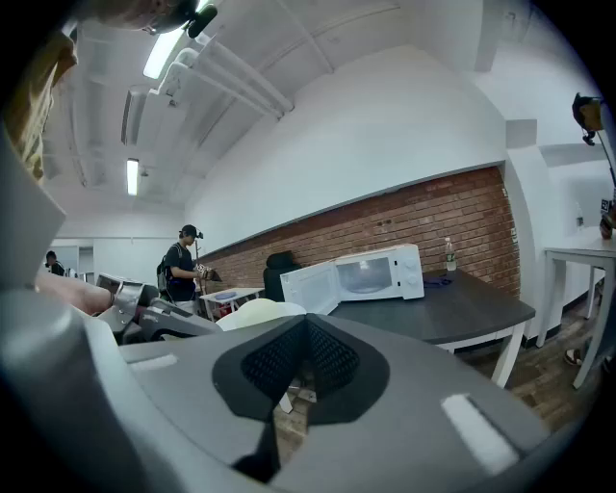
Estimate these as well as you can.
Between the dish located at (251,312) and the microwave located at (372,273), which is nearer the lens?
Looking at the microwave located at (372,273) and the dish located at (251,312), what sits nearer the lens is the dish.

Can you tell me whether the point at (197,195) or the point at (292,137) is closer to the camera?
Out of the point at (197,195) and the point at (292,137), closest to the camera is the point at (292,137).

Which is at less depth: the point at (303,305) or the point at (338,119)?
When the point at (303,305) and the point at (338,119) are compared by distance to the camera, the closer is the point at (303,305).

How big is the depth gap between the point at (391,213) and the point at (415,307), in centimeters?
The additional distance from the camera to the point at (391,213), beyond the point at (415,307), is 54.3 cm.

